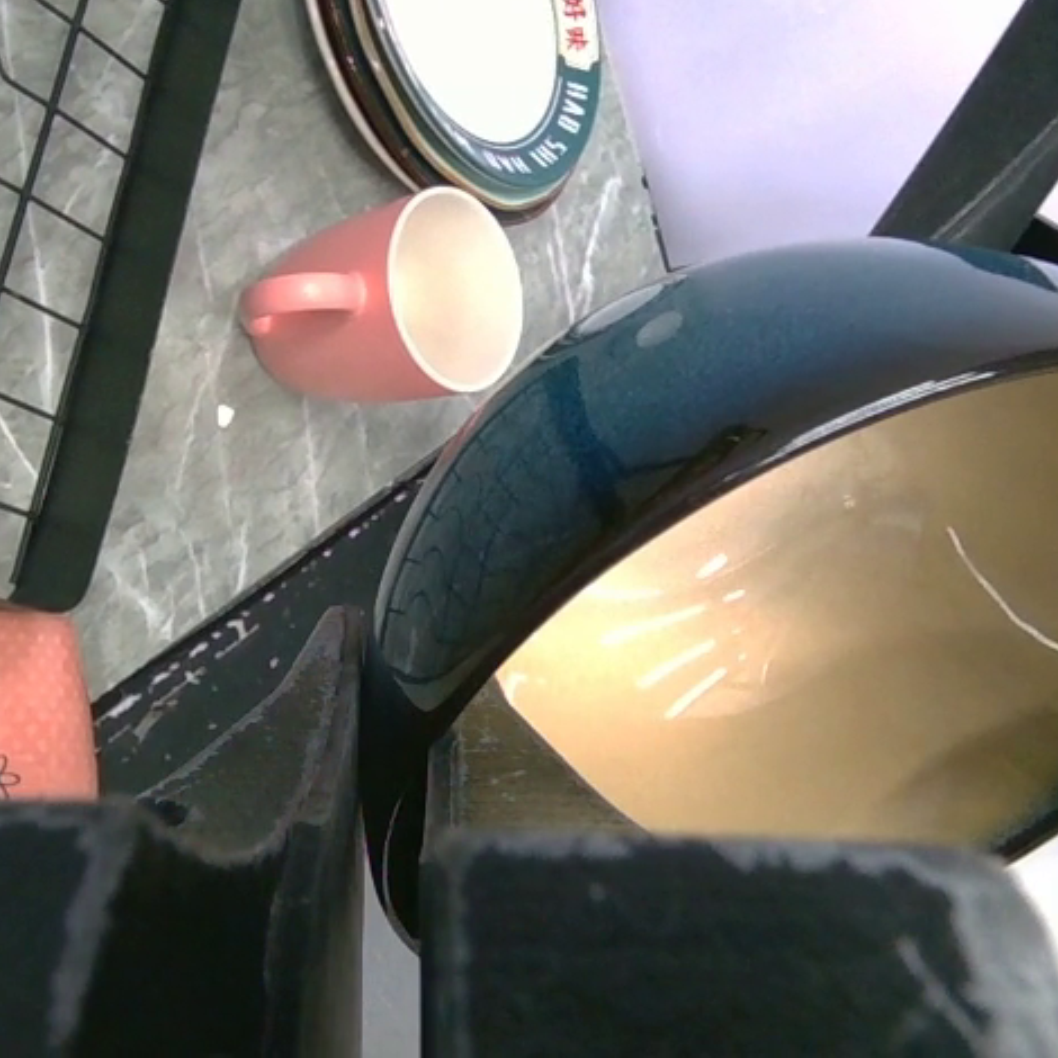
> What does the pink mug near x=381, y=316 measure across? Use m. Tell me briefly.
Edge to edge, the pink mug near x=381, y=316 spans 0.073 metres.
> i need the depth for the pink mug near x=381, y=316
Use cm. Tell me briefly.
From the lens, the pink mug near x=381, y=316 is about 36.6 centimetres away.
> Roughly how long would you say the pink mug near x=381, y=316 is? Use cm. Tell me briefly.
The estimated length of the pink mug near x=381, y=316 is 11.8 centimetres.
